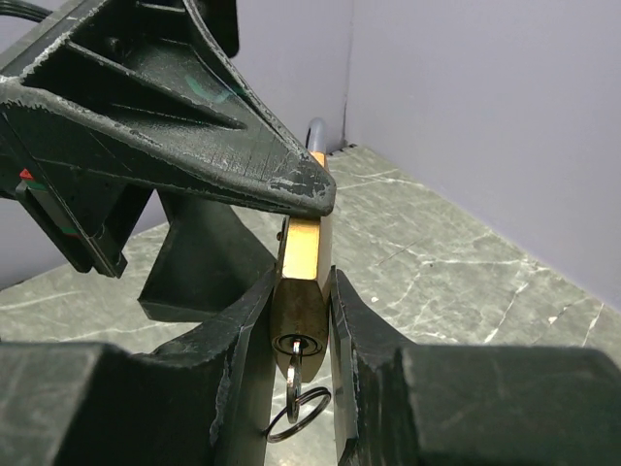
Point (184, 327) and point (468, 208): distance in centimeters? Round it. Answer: 52 centimeters
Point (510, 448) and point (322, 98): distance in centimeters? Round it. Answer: 79 centimeters
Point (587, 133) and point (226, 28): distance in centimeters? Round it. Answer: 50 centimeters
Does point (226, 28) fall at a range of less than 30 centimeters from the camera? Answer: Yes
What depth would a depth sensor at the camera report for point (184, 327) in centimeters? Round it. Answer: 51 centimeters
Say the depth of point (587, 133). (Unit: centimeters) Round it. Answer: 50 centimeters
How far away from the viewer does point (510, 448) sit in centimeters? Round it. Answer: 3 centimeters
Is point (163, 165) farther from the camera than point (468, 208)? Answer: No
